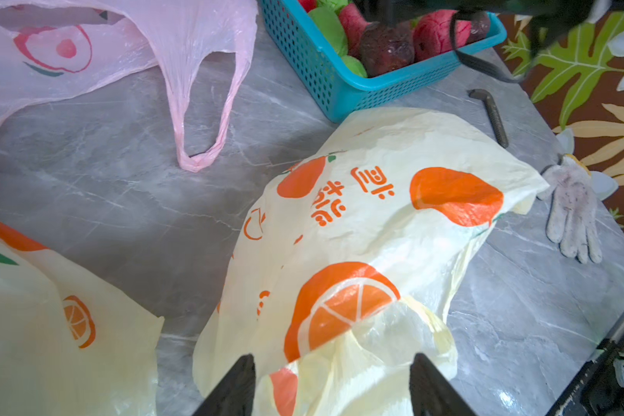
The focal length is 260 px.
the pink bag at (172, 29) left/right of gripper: left
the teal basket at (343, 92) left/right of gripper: right
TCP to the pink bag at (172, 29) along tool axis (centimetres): 25.7
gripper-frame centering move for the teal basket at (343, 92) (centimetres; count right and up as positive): 1.3, 7.8
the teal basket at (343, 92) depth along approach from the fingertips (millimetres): 281
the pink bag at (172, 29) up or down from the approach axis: up
